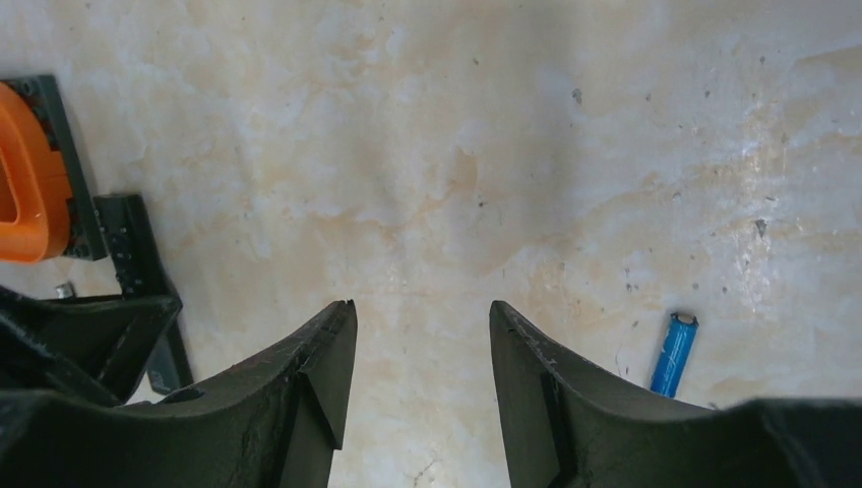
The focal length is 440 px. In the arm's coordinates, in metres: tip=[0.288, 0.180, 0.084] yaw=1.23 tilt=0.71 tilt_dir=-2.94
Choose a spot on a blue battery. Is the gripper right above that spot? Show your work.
Blue battery: pixel (683, 322)
Going straight down, the gripper lands at: (480, 254)
Gap right in the image: about 0.089 m
Gap up in the image: about -0.016 m
Image right, in the arm's axes = (cos(yaw), sin(yaw)) = (cos(1.23), sin(1.23)) = (0.334, 0.942)
Image up, in the arm's axes = (-sin(yaw), cos(yaw)) = (-0.942, 0.334)
Move = gap right * image right + gap up * image up = 0.089 * (0.334, 0.942) + (-0.016) * (-0.942, 0.334) = (0.045, 0.078) m
New position = tip + move = (0.288, 0.180) + (0.045, 0.078) = (0.333, 0.258) m
Distance to move = sqrt(0.045^2 + 0.078^2) = 0.090 m
Lined up (within 0.02 m)? 0.090 >= 0.02, so no
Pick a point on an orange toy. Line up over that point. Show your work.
Orange toy: pixel (34, 180)
Going straight down, the gripper lands at: (480, 254)
Gap right in the image: about -0.293 m
Gap up in the image: about 0.022 m
Image right, in the arm's axes = (cos(yaw), sin(yaw)) = (cos(1.23), sin(1.23)) = (0.334, 0.942)
Image up, in the arm's axes = (-sin(yaw), cos(yaw)) = (-0.942, 0.334)
Move = gap right * image right + gap up * image up = -0.293 * (0.334, 0.942) + 0.022 * (-0.942, 0.334) = (-0.119, -0.269) m
New position = tip + move = (0.288, 0.180) + (-0.119, -0.269) = (0.169, -0.089) m
Distance to move = sqrt((-0.119)^2 + (-0.269)^2) = 0.294 m
Lined up already (within 0.02 m)? 0.294 >= 0.02, so no
